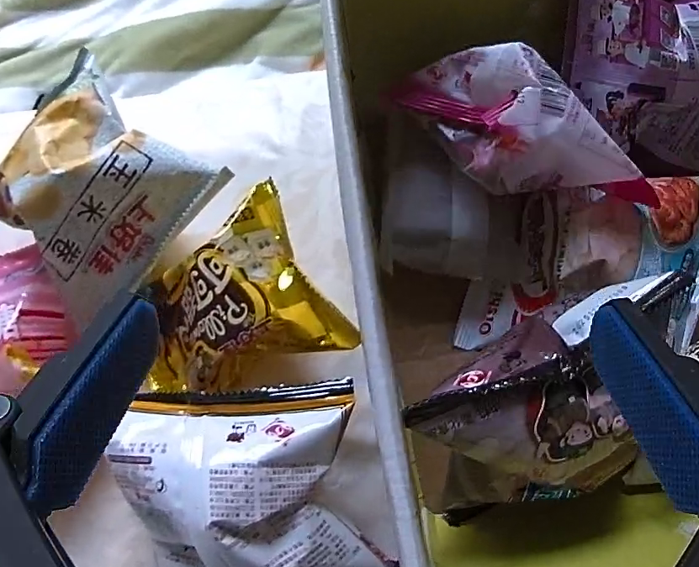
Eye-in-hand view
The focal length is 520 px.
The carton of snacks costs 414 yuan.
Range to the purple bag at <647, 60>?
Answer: 21.4 cm
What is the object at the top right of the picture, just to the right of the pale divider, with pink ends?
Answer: It is a white and pink snack bag.
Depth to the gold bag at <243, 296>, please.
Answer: 21.7 cm
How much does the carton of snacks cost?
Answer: 414 yuan
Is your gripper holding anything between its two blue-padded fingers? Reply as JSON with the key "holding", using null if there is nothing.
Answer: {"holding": null}
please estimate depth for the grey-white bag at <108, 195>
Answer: 22.8 cm
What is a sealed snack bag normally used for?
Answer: Keeping snacks fresh until eaten
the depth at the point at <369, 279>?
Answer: 15.5 cm
